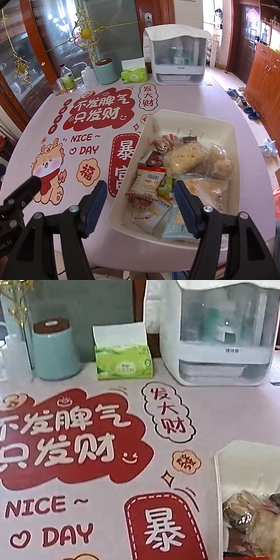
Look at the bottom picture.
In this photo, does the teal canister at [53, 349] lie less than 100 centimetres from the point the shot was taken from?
Yes.
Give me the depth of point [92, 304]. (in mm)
758 millimetres or so.
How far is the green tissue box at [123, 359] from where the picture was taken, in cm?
Its depth is about 69.6 centimetres.
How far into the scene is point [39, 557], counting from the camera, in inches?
I'd say 13.6 inches.
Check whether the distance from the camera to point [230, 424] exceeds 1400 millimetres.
No.
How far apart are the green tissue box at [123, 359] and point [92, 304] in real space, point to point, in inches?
I get 7.6 inches.
